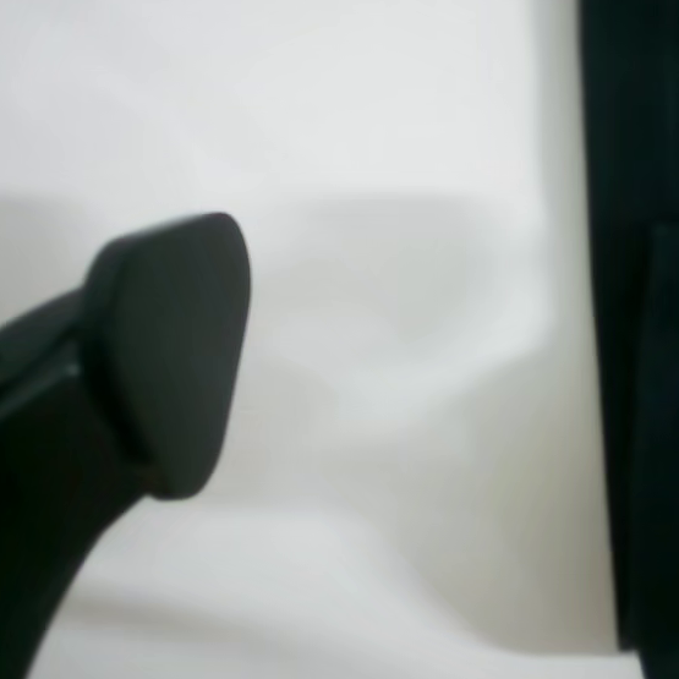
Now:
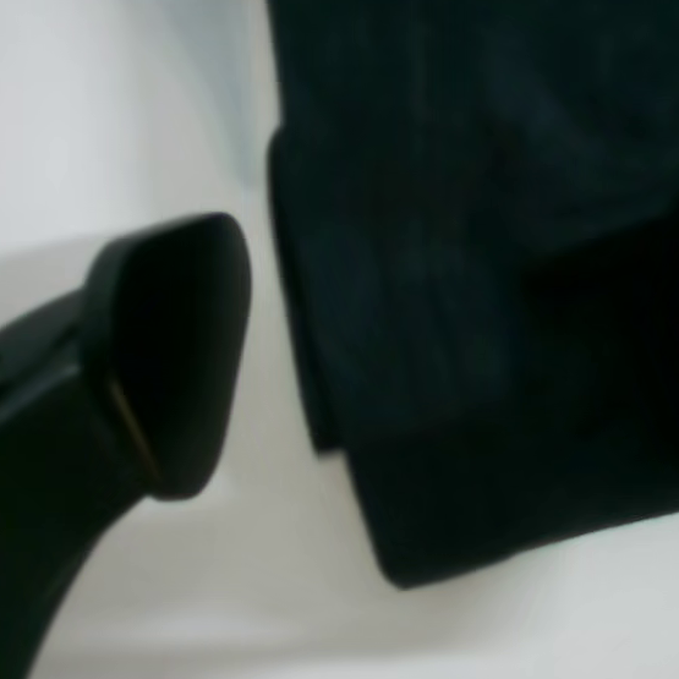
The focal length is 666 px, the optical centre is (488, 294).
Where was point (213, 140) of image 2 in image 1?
[561, 226]
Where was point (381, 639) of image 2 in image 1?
[588, 629]
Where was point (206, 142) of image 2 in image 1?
[554, 227]
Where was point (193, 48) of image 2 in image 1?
[564, 160]
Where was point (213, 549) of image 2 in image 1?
[466, 533]
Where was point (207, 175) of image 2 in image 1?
[549, 250]
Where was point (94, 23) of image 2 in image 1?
[491, 128]
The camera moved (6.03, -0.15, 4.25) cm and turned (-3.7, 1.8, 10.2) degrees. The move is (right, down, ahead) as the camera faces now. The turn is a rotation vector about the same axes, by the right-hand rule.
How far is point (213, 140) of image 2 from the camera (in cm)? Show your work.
In image 1: (561, 226)
Lens distortion: small
Without the rotation = (561, 226) rotated by (3.7, -1.8, -10.2) degrees = (523, 173)
Disparity in x = 523 - 213 = 310 px
Pixels from centre = 523 - 488 = 35 px
Depth = (focal length × move right - pixels from centre × move ahead) / disparity = (666 × 6.03 - 35 × 4.25) / 310 = (4015.98 - 148.75) / 310 = 3867.23 / 310 = 12.5 cm
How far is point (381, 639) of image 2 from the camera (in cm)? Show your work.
In image 1: (588, 629)
Lens distortion: small
Without the rotation = (588, 629) rotated by (3.7, -1.8, -10.2) degrees = (616, 555)
Disparity in x = 616 - 381 = 235 px
Pixels from centre = 616 - 488 = 128 px
Depth = (focal length × move right - pixels from centre × move ahead) / disparity = (666 × 6.03 - 128 × 4.25) / 235 = (4015.98 - 544) / 235 = 3471.98 / 235 = 14.8 cm
